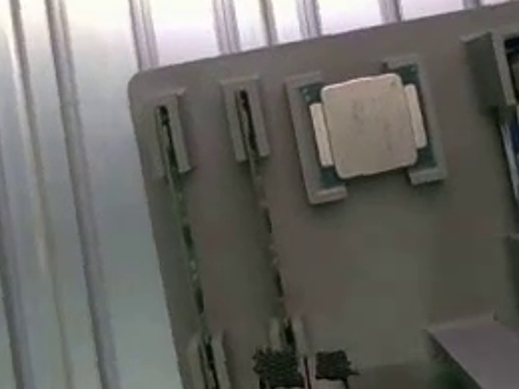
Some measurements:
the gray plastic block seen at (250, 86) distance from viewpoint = 34.7 centimeters
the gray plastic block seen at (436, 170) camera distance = 35.7 centimeters
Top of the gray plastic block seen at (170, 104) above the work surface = 3.2 centimeters
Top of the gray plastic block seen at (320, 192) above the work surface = 2.1 centimeters
